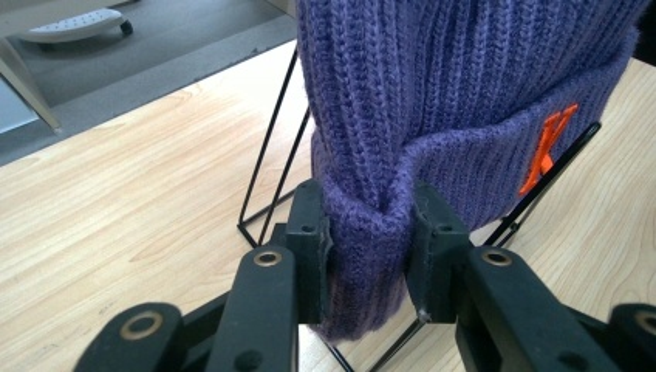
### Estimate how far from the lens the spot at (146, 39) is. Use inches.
60.2 in

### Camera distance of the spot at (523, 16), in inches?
3.2 in

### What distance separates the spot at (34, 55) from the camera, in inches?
56.8 in

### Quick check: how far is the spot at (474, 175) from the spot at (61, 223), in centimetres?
34.4 cm

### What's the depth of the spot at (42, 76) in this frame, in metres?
1.357 m

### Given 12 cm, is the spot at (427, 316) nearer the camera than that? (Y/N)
Y

